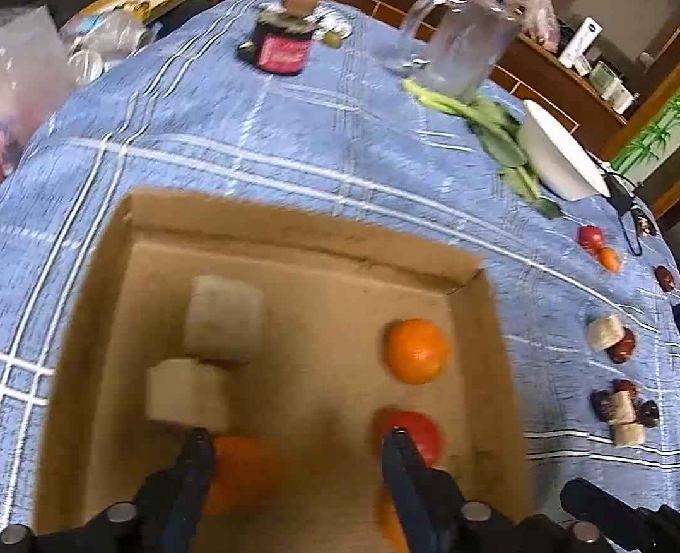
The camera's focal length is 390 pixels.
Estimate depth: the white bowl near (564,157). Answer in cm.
Approximately 35.5 cm.
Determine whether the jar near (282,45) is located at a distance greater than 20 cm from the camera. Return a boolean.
True
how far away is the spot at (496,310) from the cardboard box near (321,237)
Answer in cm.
Approximately 10.7 cm.
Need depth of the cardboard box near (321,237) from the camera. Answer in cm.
Approximately 20.0 cm.
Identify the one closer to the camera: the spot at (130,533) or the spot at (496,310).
The spot at (130,533).
